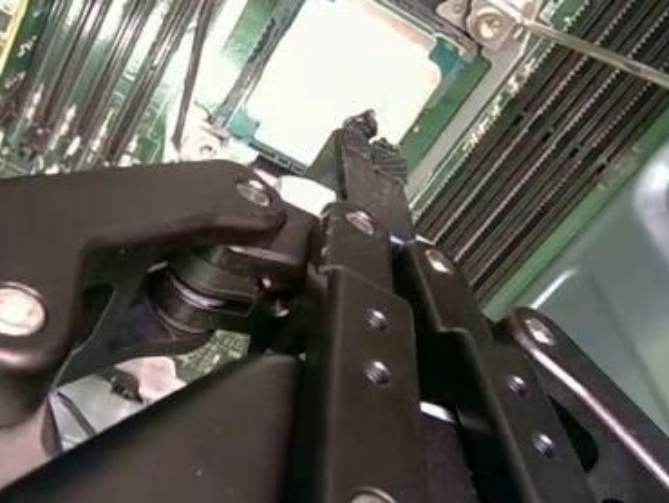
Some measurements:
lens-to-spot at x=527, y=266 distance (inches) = 9.2
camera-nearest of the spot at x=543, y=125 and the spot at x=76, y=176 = spot at x=76, y=176
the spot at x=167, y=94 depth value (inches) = 7.7
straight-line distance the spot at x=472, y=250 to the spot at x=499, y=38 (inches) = 2.7
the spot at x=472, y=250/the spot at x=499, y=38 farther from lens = spot at x=472, y=250
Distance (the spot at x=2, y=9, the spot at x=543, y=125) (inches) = 6.0
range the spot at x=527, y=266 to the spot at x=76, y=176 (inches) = 6.7
